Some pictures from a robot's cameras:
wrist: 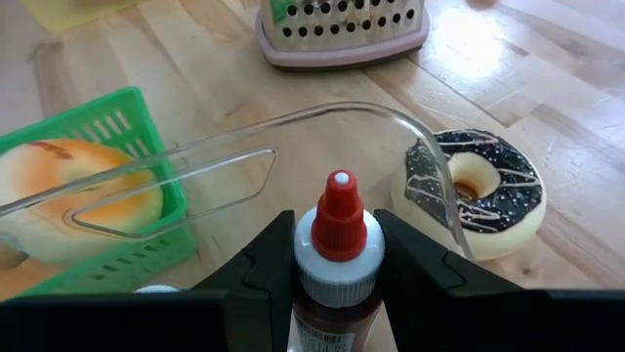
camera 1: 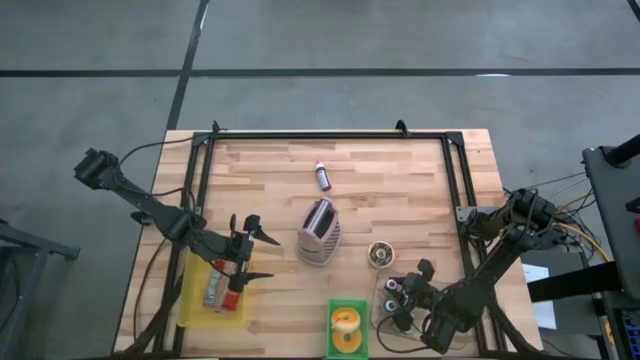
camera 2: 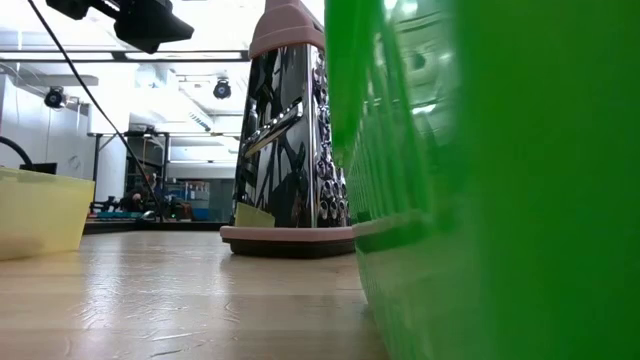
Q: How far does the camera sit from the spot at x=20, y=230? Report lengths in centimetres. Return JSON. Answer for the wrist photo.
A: {"estimate_cm": 14.4}
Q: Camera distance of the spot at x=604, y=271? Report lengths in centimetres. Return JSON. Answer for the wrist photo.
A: {"estimate_cm": 17.3}
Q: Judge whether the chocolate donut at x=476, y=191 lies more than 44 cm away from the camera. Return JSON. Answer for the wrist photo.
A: {"estimate": false}
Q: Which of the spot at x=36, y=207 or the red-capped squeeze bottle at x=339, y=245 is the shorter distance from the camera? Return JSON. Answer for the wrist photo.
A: {"estimate": "red-capped squeeze bottle at x=339, y=245"}
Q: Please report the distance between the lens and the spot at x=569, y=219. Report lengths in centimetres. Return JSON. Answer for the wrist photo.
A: {"estimate_cm": 19.1}
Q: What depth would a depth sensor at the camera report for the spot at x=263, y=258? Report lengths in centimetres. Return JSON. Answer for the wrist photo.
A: {"estimate_cm": 7.2}
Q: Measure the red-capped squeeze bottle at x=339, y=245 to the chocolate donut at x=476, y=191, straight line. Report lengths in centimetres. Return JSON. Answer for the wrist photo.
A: {"estimate_cm": 13.5}
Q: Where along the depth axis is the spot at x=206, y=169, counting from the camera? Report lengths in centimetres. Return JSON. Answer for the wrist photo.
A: {"estimate_cm": 23.4}
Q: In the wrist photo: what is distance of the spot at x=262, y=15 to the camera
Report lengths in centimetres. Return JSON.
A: {"estimate_cm": 29.0}
